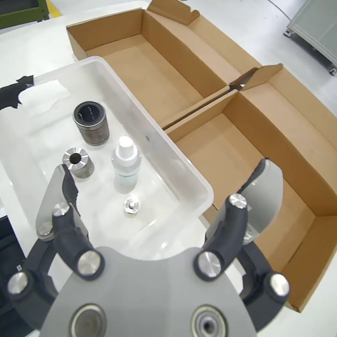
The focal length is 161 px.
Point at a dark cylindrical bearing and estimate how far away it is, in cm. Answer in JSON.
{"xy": [92, 124], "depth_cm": 25.5}
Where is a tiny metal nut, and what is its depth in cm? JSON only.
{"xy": [131, 204], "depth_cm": 27.0}
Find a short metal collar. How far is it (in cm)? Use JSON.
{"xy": [78, 160], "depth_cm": 25.7}
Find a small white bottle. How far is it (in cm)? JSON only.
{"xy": [125, 166], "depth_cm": 20.1}
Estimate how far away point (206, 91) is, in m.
0.383
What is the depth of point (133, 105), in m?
0.254
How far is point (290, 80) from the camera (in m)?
0.418
